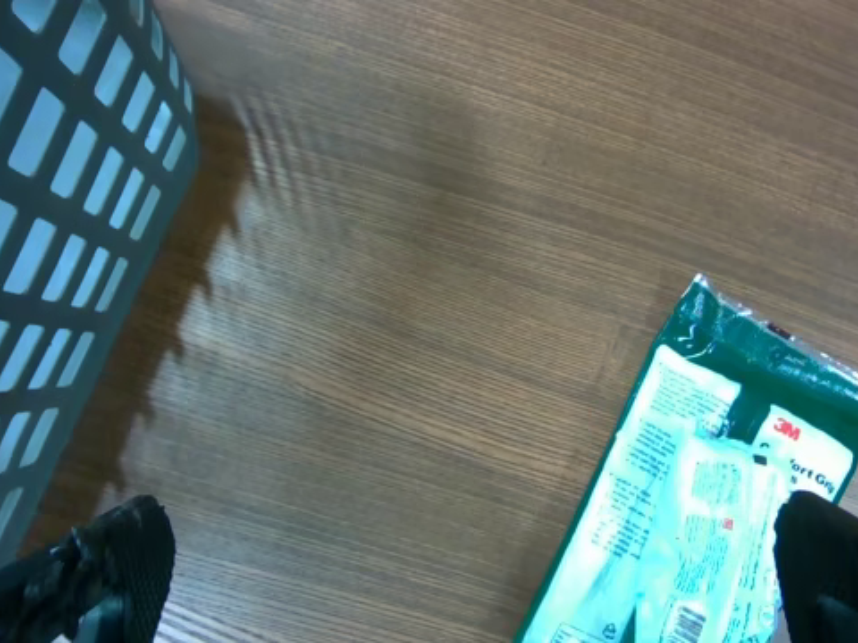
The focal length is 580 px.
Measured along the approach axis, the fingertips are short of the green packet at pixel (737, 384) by 8.0 in.
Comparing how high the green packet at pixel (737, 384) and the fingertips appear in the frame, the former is higher.
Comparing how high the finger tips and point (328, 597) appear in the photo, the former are higher.
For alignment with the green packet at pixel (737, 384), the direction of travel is right.
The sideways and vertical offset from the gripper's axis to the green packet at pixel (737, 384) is 5.8 in to the right and 4.0 in down.
